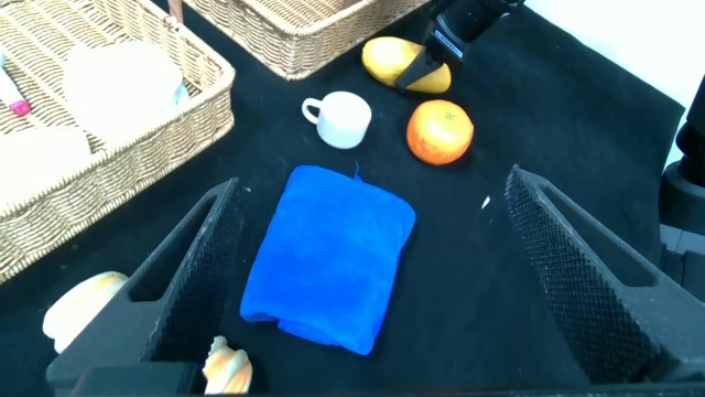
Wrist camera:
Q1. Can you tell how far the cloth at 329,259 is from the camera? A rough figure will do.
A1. It's about 29cm away.

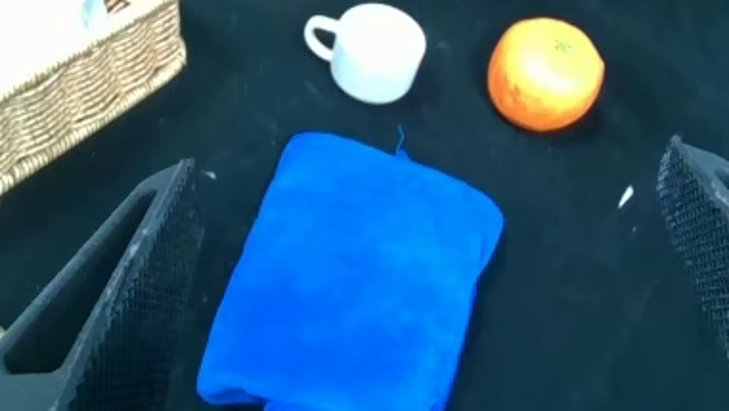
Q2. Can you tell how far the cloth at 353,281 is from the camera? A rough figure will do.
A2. It's about 30cm away.

